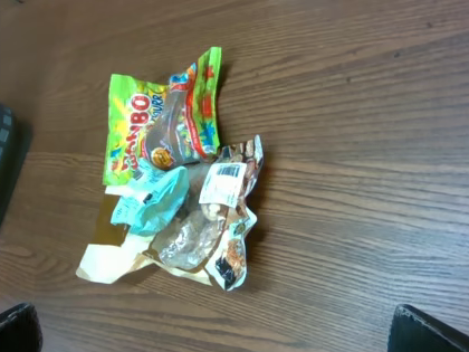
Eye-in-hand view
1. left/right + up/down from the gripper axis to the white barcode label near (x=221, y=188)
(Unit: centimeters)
It's 0.8 cm to the right and 7.4 cm down in the gripper's frame.
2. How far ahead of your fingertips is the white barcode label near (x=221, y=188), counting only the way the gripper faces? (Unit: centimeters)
Around 25.1 cm to go.
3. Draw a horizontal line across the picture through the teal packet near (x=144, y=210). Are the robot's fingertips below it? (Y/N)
Y.
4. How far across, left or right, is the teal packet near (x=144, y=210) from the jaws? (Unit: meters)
From here, 0.060 m to the left.
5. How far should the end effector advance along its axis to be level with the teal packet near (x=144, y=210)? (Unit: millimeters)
206 mm along the approach axis.
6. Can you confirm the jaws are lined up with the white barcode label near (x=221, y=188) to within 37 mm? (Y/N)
N
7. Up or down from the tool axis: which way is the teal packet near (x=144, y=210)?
In the gripper frame, the vertical direction toward the teal packet near (x=144, y=210) is down.
